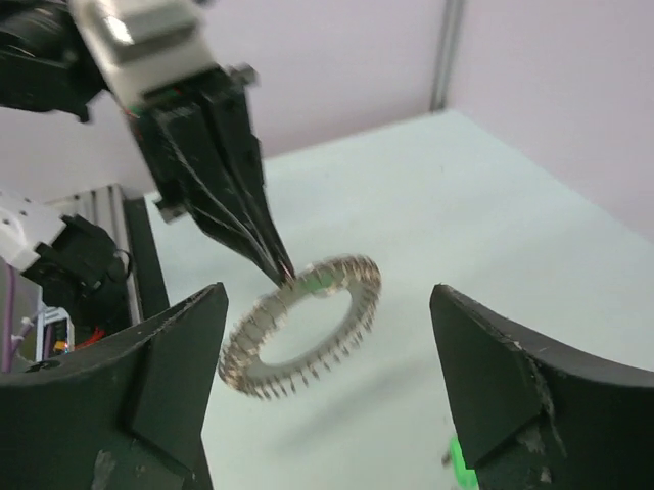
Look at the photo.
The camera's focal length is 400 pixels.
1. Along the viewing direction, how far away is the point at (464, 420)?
Around 11.5 cm.
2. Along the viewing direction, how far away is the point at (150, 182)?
Around 77.7 cm.
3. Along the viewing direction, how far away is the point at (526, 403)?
Around 7.8 cm.
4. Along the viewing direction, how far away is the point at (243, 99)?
Around 22.9 cm.
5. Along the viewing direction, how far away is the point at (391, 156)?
Around 78.8 cm.
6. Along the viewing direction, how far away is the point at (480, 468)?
Around 10.3 cm.
